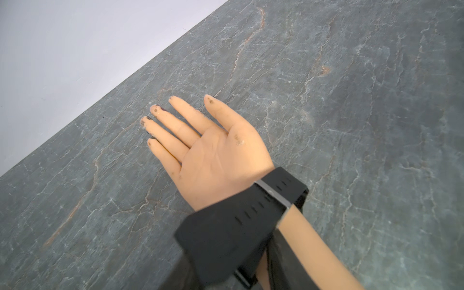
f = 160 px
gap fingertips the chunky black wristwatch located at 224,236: 34 mm
